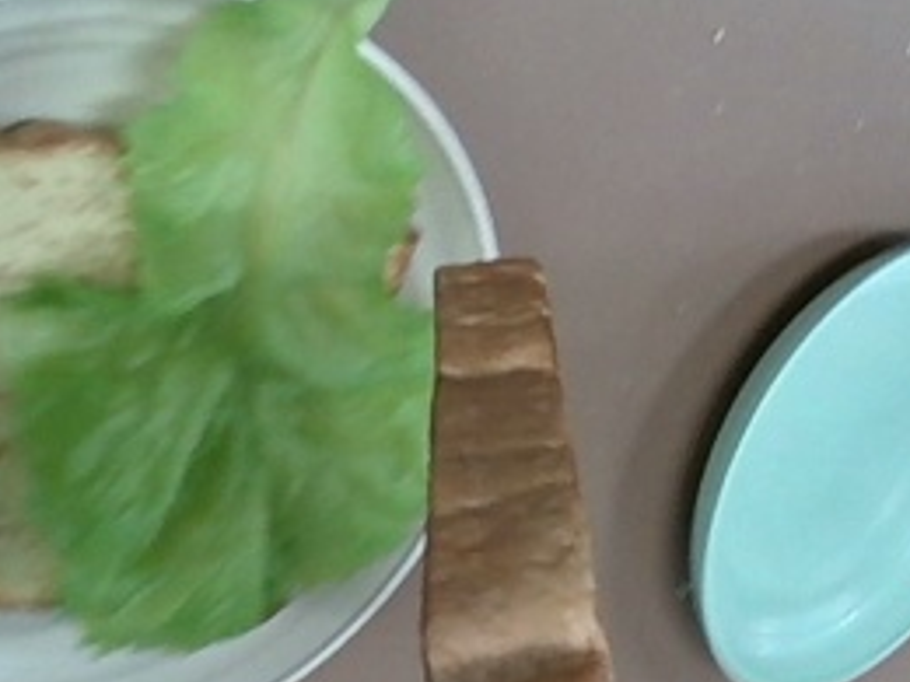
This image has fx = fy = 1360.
For the green lettuce leaf @ (218, 414), is its width over 57 mm? Yes or no?
yes
Order the blue plate @ (873, 445) and the green lettuce leaf @ (218, 414) by distance to the camera: which is closest?
green lettuce leaf
